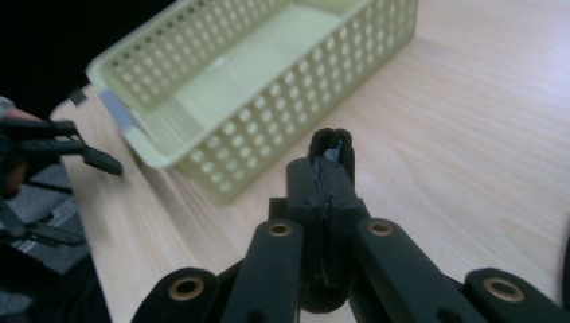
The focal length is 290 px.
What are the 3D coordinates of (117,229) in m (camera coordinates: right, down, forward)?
(-0.163, 0.067, 0.284)

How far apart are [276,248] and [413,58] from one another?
28.8cm

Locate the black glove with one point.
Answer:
(331, 139)

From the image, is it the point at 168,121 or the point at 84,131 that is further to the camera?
the point at 84,131

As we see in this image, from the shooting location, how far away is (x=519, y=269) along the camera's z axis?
172 mm

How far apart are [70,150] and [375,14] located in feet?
1.013

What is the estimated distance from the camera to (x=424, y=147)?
0.234 meters

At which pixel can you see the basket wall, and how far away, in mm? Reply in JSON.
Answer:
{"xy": [269, 135], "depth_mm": 242}

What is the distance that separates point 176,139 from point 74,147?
0.096m

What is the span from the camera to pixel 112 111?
0.248 metres

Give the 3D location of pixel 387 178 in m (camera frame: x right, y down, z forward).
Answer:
(0.081, 0.013, 0.229)

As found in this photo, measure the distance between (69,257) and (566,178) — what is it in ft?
4.654

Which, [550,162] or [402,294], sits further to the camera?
[550,162]

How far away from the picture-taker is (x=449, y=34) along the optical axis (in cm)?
29.4

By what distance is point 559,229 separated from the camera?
0.177 meters

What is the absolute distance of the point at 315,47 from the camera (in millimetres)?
218

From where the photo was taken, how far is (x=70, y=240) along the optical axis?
0.848 ft

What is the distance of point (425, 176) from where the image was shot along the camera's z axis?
22.0 centimetres
